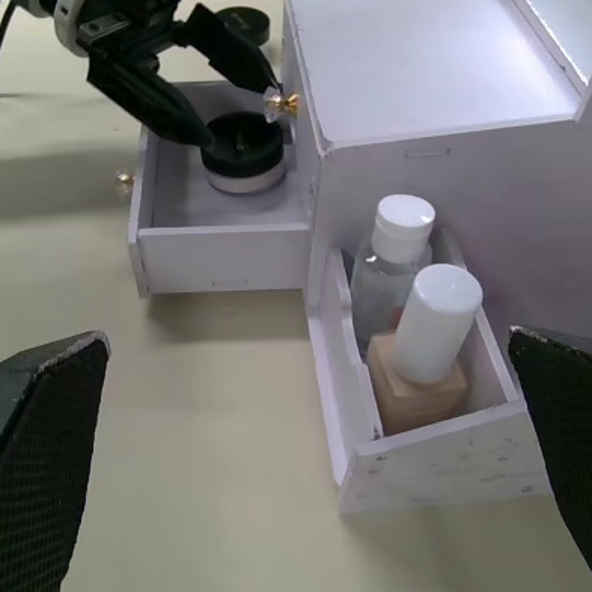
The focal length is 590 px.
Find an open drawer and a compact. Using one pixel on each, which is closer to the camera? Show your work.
Open drawer: at (219, 232), depth ≈ 30.2 cm
Compact: at (243, 148), depth ≈ 36.7 cm
Depths: 30.2 < 36.7
Closer to the camera: open drawer
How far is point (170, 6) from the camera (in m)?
0.330
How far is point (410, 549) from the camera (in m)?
0.263
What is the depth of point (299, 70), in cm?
30.2
